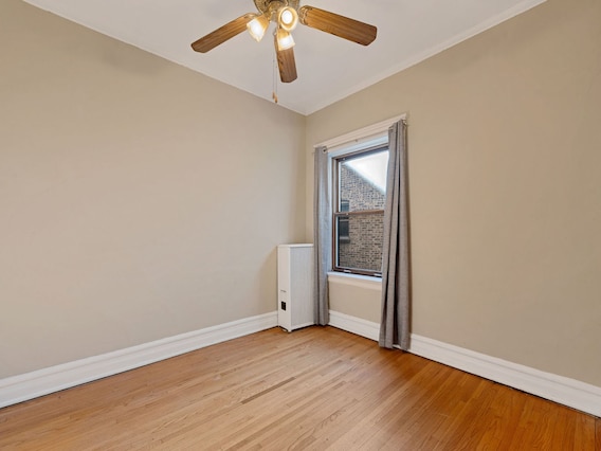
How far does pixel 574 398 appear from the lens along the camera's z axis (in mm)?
1727

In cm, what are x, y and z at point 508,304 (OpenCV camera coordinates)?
(157, 59, 200)

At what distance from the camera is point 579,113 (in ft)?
5.72

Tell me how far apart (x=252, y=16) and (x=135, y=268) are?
214cm

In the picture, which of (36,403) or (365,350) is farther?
(365,350)

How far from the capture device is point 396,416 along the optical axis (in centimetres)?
166

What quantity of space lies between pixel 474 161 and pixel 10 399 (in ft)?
12.6

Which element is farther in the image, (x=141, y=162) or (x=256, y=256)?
(x=256, y=256)

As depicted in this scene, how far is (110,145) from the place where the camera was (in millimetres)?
2160

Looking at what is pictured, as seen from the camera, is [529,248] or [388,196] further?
[388,196]

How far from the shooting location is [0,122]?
68.6 inches

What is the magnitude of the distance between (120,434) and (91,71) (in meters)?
2.60

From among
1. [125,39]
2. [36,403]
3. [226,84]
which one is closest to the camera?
[36,403]

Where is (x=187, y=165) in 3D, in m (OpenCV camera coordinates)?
(-1.13, -0.60, 2.59)

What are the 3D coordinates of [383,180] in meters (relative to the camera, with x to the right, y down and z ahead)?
(0.94, -0.51, 2.99)

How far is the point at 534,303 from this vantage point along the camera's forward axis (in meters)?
1.89

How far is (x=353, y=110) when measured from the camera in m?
3.06

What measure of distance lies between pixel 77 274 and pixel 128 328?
24.0 inches

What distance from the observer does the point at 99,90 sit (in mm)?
2114

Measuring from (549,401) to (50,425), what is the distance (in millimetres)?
3218

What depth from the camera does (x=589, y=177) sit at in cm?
171

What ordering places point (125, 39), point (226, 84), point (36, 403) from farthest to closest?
point (226, 84), point (125, 39), point (36, 403)

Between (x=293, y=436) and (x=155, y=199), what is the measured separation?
7.03 ft
